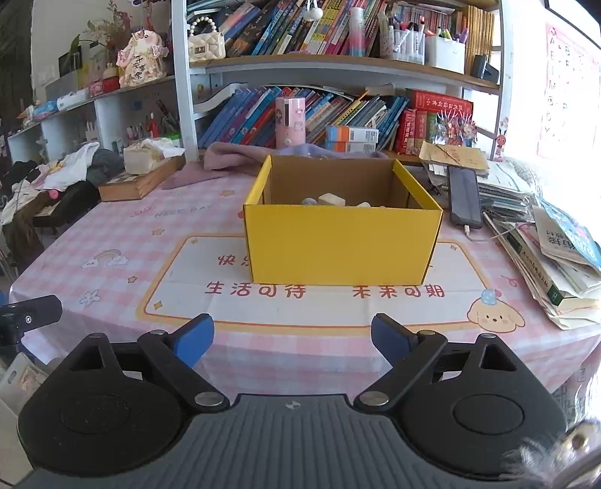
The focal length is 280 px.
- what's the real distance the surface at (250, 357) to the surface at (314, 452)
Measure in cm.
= 27.2
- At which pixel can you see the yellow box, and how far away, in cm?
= (340, 248), 33.5 centimetres
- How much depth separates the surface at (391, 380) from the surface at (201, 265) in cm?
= 35.0
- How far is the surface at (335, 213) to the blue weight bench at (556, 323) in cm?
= not in frame
